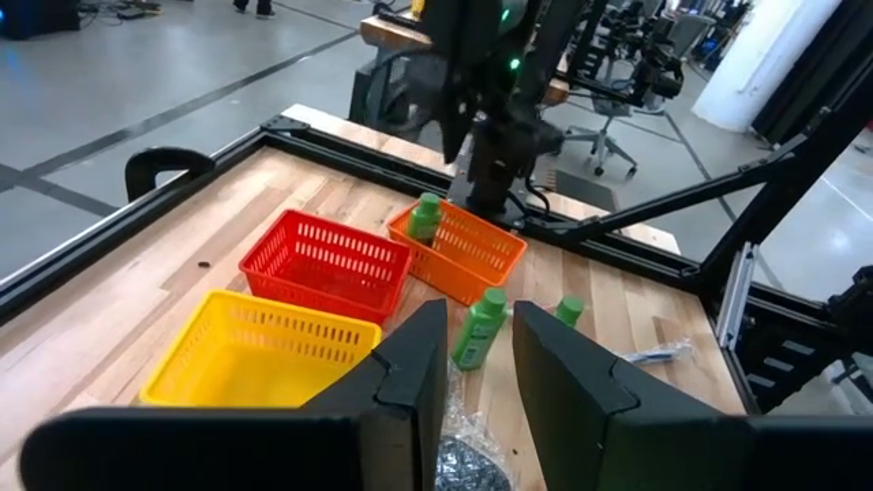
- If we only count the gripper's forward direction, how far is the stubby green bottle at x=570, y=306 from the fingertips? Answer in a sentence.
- Depth-wise, along the approach, the stubby green bottle at x=570, y=306 lies in front of the fingers by 290 mm.
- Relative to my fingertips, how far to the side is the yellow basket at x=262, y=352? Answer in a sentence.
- The left/right gap between the gripper fingers and the yellow basket measures 173 mm left.
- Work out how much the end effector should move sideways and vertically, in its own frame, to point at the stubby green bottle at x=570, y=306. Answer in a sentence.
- The sideways and vertical offset from the gripper's axis to the stubby green bottle at x=570, y=306 is 117 mm right and 142 mm down.
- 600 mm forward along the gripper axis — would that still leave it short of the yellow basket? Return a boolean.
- False
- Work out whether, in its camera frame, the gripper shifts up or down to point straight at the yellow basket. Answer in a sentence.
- For pointing at the yellow basket, the required shift in the wrist image is down.
